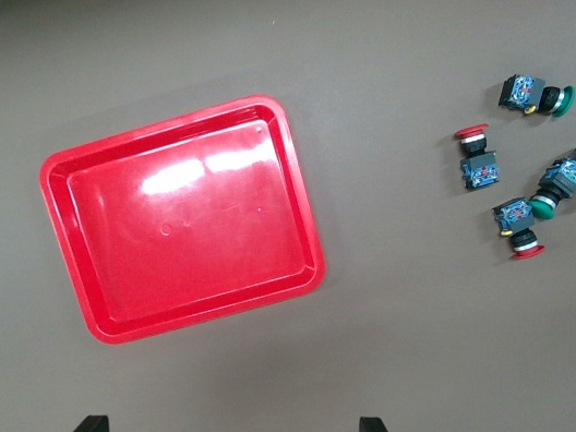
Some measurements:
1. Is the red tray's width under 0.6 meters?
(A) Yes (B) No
(A)
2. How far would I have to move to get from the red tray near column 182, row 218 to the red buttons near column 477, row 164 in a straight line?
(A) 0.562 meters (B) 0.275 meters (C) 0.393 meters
(C)
